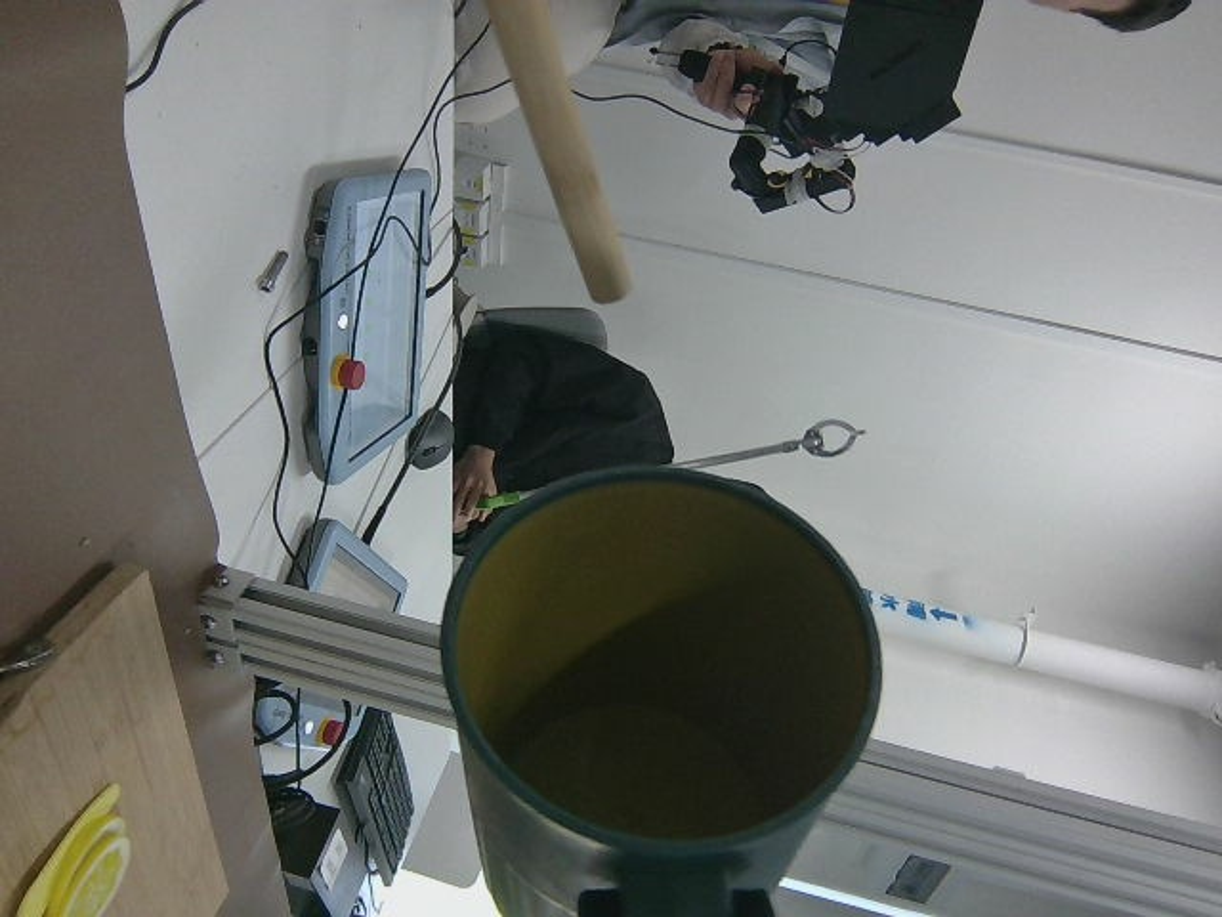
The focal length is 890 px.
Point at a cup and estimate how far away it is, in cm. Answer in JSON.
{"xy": [659, 644], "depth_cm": 20.1}
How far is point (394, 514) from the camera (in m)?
1.168
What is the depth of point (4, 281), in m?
0.354
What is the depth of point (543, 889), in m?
0.144
